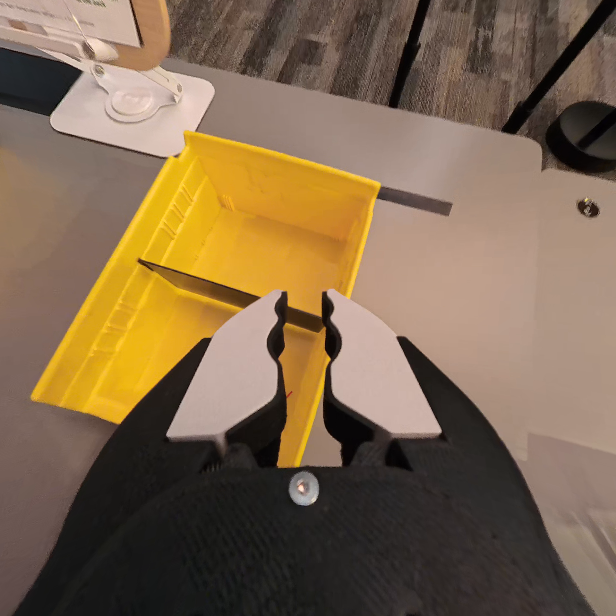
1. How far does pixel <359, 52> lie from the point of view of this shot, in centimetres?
151.1 centimetres.
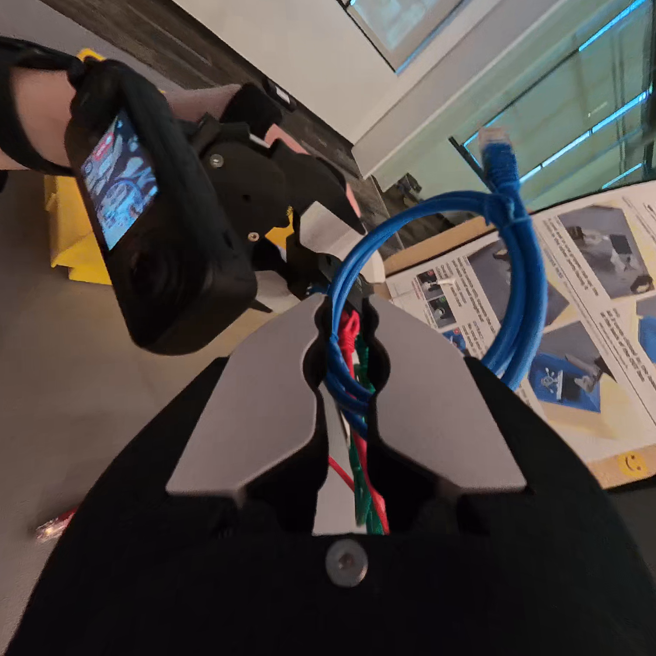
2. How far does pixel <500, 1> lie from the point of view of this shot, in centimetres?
260.8 centimetres.
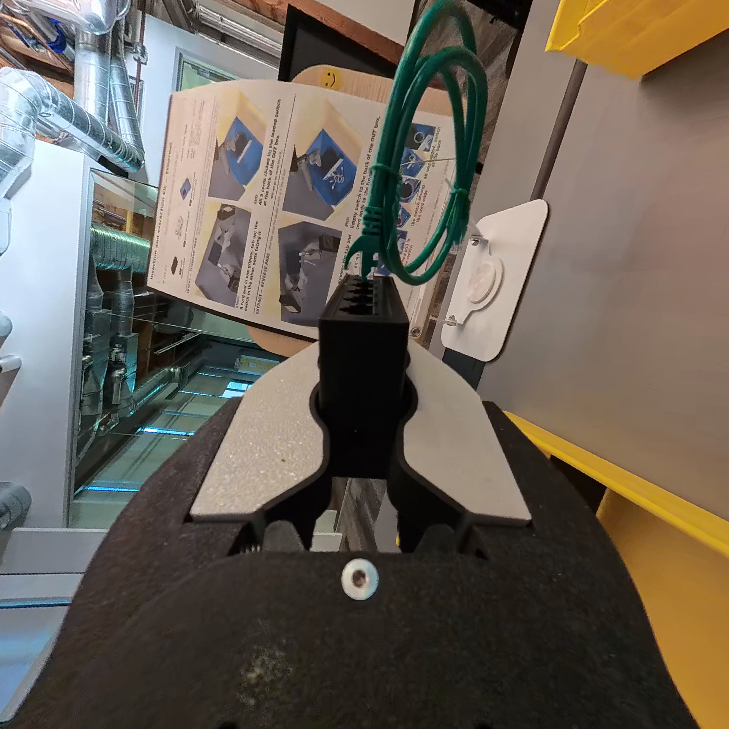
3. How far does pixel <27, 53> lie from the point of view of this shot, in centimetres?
250.2 centimetres.
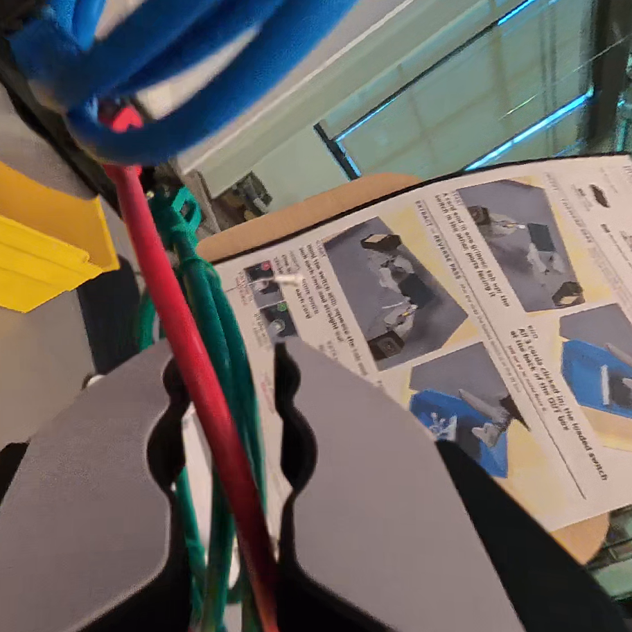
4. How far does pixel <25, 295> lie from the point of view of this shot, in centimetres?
44.0 centimetres.
